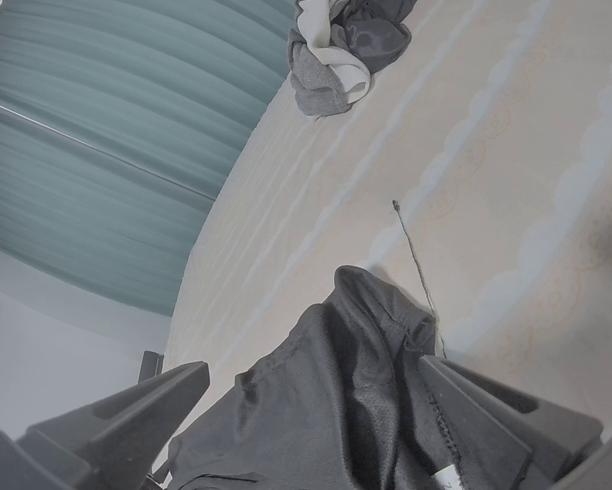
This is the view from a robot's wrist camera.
how far away is the surface at (388,54) from the camera in this shot
No need to be exact.
Depth: 0.21 m.
Let me know the depth of the surface at (367,203). No need to be exact.
0.18 m, roughly.
Which sits in front relative to the camera, the surface at (156,116) or the surface at (344,125)?
Going with the surface at (344,125).
Based on this photo, what's the distance between the surface at (156,116) and the surface at (367,203)? No need to be exact.
Estimated: 1.62 m.
Tell me whether the surface at (206,248) is closer to the camera than the surface at (311,223).
No.
